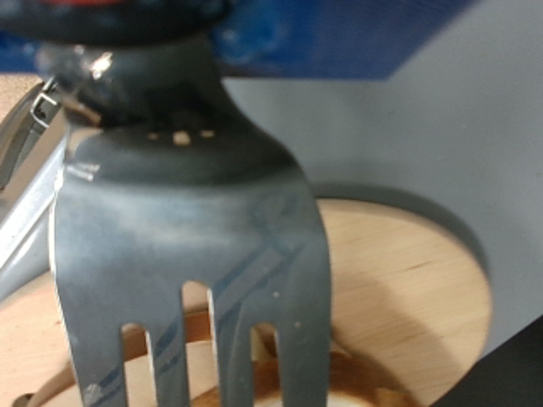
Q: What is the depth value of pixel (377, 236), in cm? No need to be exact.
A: Approx. 17cm
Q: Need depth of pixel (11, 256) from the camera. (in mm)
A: Approx. 186mm
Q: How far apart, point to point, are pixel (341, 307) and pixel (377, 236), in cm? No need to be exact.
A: Approx. 3cm
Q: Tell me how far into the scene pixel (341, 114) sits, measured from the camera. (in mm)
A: Approx. 164mm
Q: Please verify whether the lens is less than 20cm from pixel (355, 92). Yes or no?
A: Yes
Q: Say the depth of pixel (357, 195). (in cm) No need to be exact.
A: Approx. 18cm
